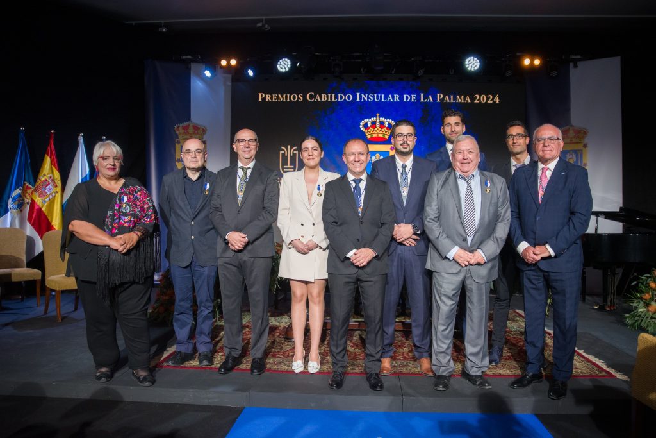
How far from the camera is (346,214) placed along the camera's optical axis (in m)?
3.20

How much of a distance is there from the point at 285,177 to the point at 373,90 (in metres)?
4.33

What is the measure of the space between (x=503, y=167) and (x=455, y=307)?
4.90 feet

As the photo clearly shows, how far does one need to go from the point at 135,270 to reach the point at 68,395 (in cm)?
105

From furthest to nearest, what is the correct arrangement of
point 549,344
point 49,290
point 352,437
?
1. point 49,290
2. point 549,344
3. point 352,437

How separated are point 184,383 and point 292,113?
17.2ft

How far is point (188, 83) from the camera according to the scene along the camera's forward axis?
7.50 metres

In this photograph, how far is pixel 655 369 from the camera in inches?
93.1

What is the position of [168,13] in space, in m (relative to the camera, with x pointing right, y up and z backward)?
(-2.49, 3.22, -6.82)

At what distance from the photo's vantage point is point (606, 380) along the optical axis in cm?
328

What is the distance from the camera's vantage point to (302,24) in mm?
7215

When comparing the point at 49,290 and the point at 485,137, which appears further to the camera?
the point at 485,137

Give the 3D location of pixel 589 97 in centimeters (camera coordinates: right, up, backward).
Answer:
(427, 198, -712)

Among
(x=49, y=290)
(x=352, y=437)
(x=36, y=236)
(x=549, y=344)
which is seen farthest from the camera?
(x=36, y=236)

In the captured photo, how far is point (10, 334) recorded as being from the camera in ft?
15.1

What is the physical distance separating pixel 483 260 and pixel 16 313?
5680 mm

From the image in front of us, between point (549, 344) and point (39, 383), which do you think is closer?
point (39, 383)

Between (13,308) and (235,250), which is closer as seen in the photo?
(235,250)

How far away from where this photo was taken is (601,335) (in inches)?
185

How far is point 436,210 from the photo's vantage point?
10.5ft

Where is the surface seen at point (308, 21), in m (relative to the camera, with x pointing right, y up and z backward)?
(-0.32, 3.22, -7.10)

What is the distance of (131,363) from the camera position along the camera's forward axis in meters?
3.27

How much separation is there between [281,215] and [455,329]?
2.27m
